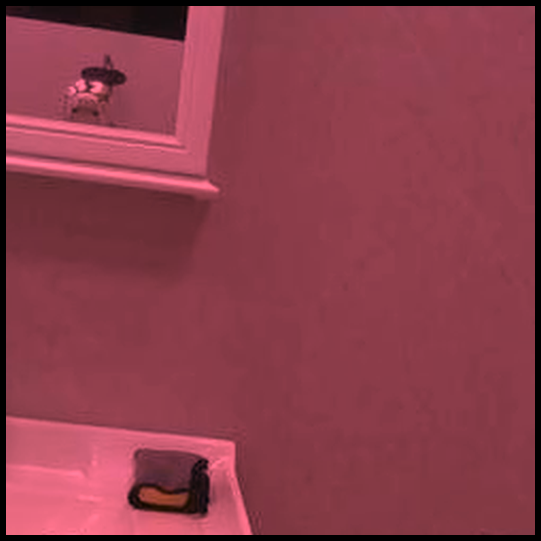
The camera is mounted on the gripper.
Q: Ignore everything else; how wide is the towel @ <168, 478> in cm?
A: The width across the towel @ <168, 478> works out to 10.5 cm.
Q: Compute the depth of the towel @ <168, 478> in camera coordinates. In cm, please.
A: The z-distance from the camera to the towel @ <168, 478> is 113.8 cm.
